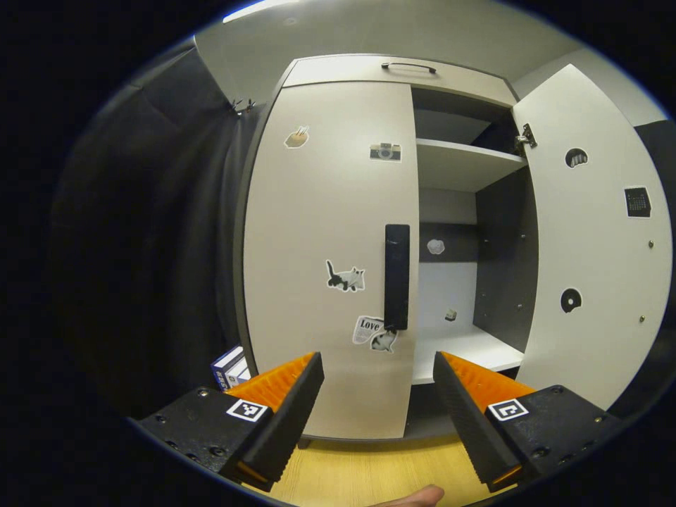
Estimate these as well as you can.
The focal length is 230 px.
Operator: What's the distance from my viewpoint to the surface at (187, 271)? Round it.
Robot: around 63 cm
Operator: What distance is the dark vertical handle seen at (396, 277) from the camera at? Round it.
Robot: around 26 cm
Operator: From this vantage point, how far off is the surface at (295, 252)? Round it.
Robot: around 30 cm
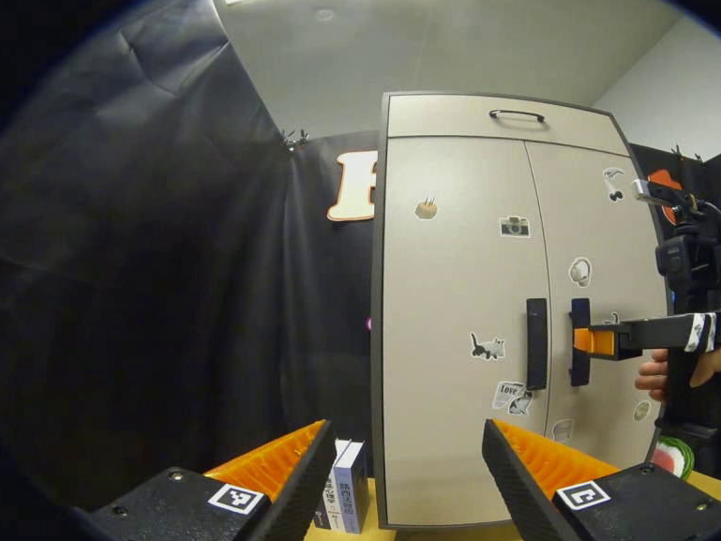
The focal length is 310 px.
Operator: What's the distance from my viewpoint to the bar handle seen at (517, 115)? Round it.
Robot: around 47 cm
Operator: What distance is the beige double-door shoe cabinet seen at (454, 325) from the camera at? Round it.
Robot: around 40 cm
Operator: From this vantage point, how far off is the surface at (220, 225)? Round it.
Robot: around 67 cm
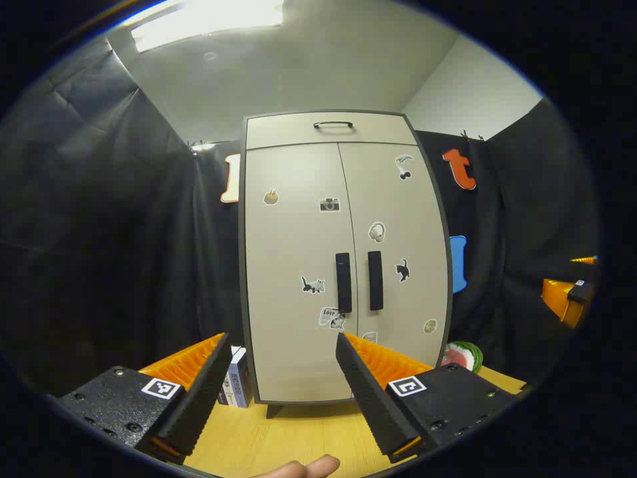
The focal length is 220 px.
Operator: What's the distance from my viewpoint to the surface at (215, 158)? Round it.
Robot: around 101 cm
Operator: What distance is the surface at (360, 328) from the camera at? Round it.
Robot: around 44 cm
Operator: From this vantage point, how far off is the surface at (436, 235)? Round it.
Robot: around 49 cm
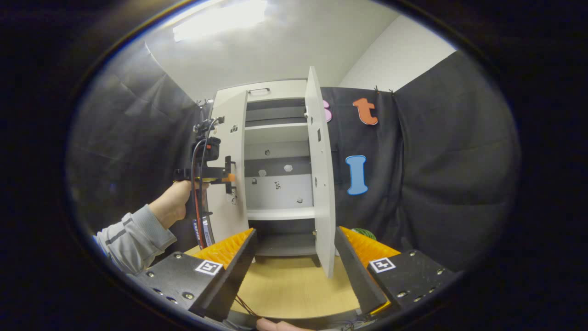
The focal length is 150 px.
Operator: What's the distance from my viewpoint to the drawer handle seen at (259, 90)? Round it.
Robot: around 68 cm
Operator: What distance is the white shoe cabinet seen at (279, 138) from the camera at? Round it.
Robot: around 87 cm
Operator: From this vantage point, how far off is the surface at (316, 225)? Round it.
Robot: around 60 cm
